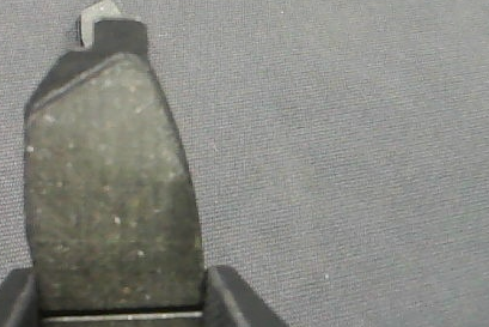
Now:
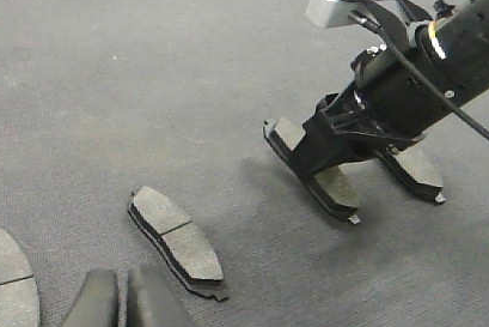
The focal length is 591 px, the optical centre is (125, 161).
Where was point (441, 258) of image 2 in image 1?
out of view
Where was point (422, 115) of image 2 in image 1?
out of view
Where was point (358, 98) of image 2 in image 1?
out of view
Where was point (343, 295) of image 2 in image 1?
[479, 146]
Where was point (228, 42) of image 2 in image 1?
out of view
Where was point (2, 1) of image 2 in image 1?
out of view
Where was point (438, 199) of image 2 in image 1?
out of view
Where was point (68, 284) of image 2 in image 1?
[174, 75]
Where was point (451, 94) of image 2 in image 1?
out of view
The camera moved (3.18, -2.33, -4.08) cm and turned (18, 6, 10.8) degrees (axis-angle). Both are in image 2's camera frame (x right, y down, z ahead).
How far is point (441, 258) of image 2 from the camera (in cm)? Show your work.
In image 1: out of view, so can't triangulate
Depth by eye ≈ 47.2 cm
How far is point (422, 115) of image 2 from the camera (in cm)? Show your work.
In image 1: out of view, so can't triangulate
Depth by eye ≈ 39.9 cm
